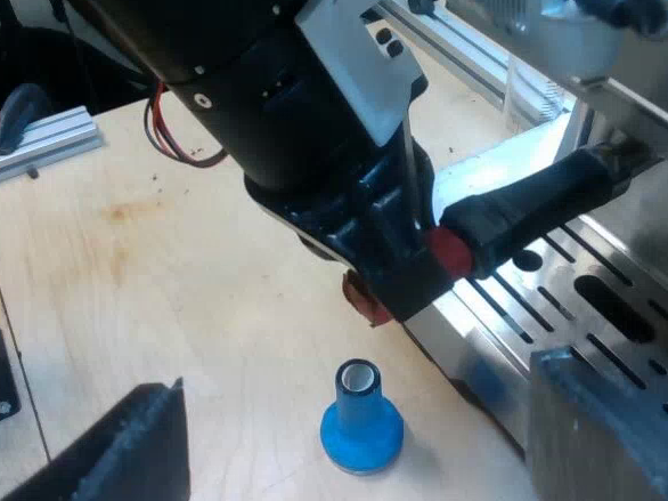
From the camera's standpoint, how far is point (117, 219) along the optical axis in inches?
22.61

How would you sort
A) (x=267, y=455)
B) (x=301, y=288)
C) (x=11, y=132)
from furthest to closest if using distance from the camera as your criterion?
(x=11, y=132) → (x=301, y=288) → (x=267, y=455)

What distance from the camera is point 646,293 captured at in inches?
16.65

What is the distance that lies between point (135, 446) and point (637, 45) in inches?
8.73

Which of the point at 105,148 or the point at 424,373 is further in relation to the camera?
the point at 105,148

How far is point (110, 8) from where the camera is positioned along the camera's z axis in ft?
0.549

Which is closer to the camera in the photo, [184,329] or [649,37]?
[649,37]

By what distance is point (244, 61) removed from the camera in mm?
184

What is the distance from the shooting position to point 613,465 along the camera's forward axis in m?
0.084

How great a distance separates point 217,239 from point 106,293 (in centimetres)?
9.3

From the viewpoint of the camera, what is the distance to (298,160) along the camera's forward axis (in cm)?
21.0

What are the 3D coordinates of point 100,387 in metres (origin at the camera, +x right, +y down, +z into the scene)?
(-0.155, 0.091, 0.466)

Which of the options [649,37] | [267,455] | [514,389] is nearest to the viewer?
[649,37]

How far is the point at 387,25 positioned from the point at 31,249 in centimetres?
43.4

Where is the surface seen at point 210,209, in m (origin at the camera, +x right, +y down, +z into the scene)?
(-0.102, -0.034, 0.577)

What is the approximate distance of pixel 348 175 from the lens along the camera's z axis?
0.215 metres

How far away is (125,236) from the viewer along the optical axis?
560mm

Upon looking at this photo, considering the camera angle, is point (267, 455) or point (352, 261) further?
point (267, 455)

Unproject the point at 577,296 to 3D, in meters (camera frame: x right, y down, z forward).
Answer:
(0.148, 0.028, 0.425)

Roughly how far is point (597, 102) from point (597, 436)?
8.18 inches

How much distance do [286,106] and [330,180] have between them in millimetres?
30

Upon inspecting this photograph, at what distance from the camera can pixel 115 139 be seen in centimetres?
64.6

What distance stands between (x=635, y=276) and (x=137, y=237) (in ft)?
1.203
